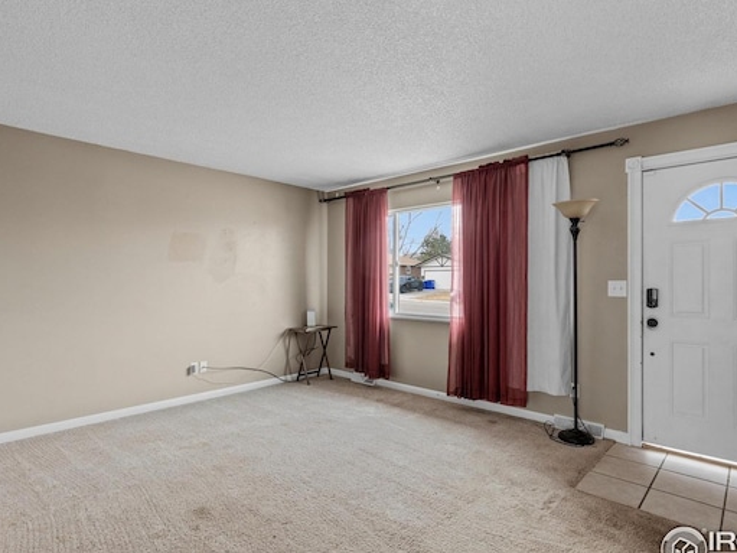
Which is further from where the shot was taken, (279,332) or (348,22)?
(279,332)

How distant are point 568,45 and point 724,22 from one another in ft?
2.19

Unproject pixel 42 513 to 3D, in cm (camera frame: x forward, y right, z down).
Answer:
(226, -176, 128)

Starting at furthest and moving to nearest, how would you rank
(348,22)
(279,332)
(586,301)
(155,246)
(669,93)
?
(279,332), (155,246), (586,301), (669,93), (348,22)

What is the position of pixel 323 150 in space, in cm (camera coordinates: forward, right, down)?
(398, -41, -116)

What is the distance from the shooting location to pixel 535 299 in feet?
12.1

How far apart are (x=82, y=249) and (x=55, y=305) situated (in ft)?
1.72

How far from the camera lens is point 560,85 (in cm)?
266

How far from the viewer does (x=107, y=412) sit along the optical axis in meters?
3.81

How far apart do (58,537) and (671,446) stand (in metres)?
3.86

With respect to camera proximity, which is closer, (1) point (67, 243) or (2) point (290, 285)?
(1) point (67, 243)

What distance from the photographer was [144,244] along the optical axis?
412 cm

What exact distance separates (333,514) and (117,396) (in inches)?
107

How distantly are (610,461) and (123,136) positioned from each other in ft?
15.0

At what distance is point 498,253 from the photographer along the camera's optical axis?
3.89 m

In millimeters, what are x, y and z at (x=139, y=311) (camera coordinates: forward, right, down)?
(4065, -2195, 338)

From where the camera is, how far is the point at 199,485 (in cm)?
257

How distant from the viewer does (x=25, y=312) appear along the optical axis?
3.44 meters

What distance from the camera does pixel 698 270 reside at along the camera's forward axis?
9.61 ft

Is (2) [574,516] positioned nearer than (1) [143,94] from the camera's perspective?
Yes

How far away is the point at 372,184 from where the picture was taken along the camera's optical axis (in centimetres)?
517

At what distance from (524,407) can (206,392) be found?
3.24 metres

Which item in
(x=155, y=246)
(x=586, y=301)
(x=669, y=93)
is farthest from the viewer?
(x=155, y=246)
